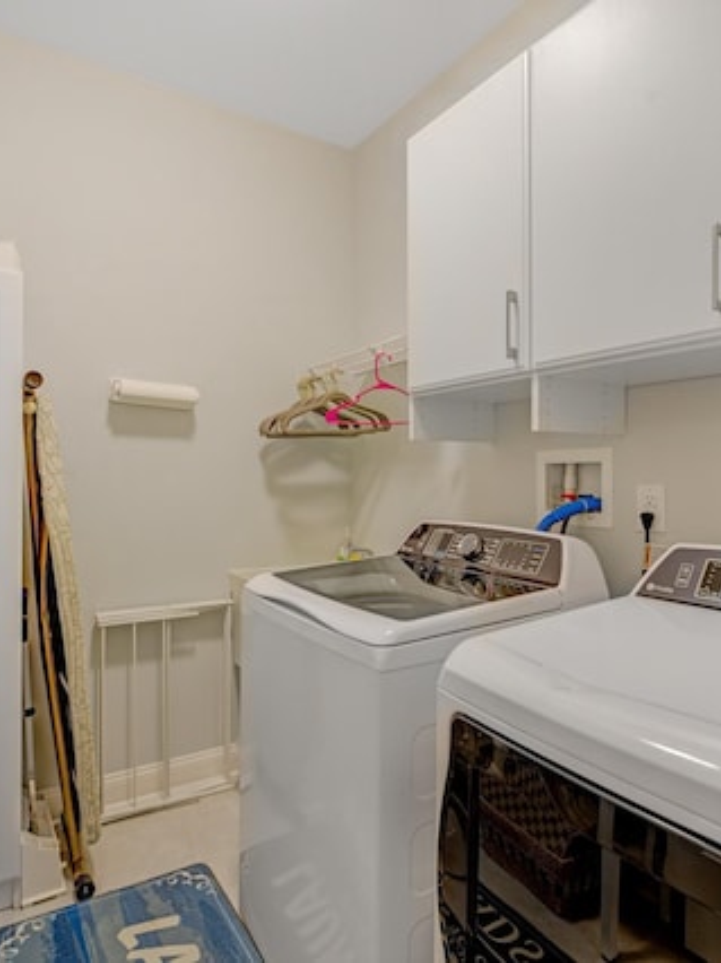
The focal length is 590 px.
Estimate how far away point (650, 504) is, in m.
1.568
